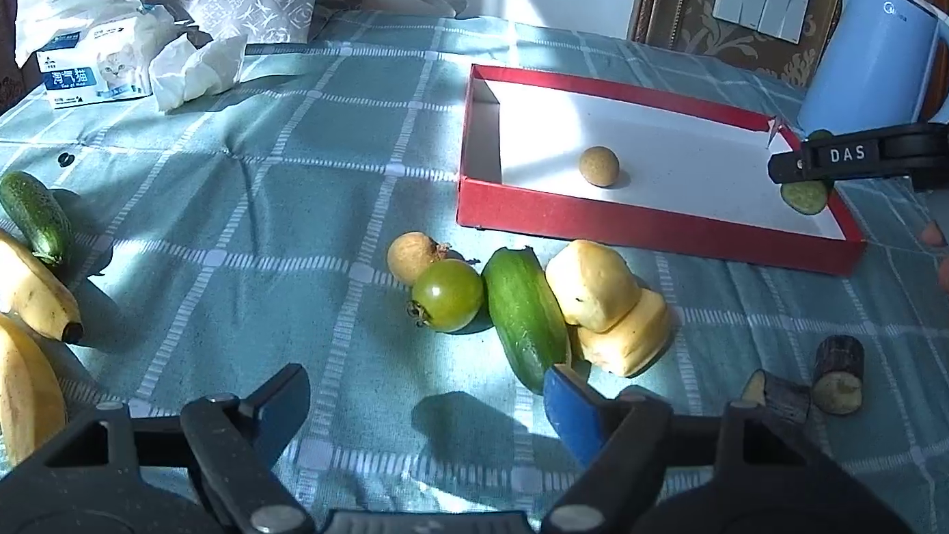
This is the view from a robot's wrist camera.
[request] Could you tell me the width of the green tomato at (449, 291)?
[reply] That'd be about 3.3 cm.
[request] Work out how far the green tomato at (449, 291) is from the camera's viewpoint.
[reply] Estimated at 23.4 cm.
